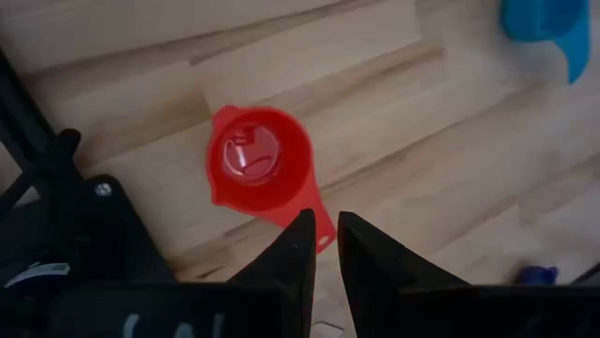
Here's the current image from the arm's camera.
Compute the lateral displacement of the small red plastic measuring cup at pixel 260,164 from the center of the fingertips. Answer in m. Answer: Left 0.044 meters.
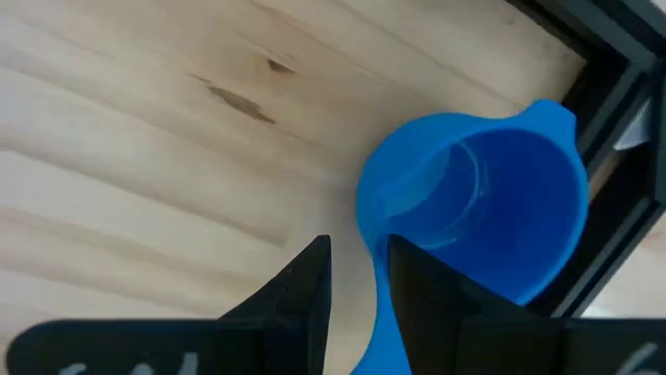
Compute the lateral displacement of the black frame rail at pixel 614,63 from the center of the fingertips. Answer in m. Answer: Right 0.121 meters.
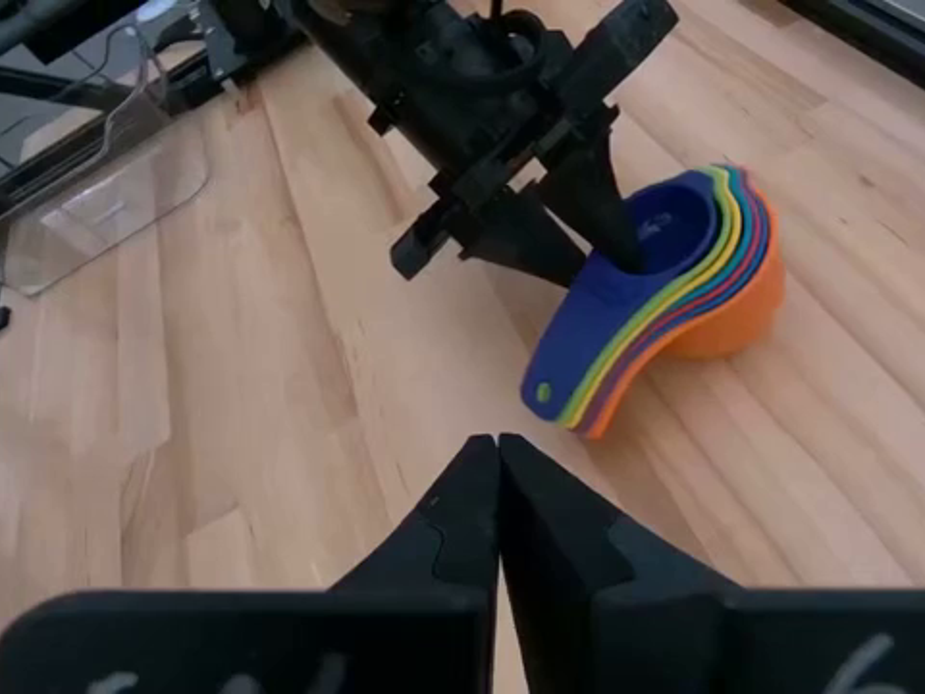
Compute the lateral displacement of the handles at pixel 573,394 from the center of the fingertips. Answer in m. Answer: Right 0.050 meters.
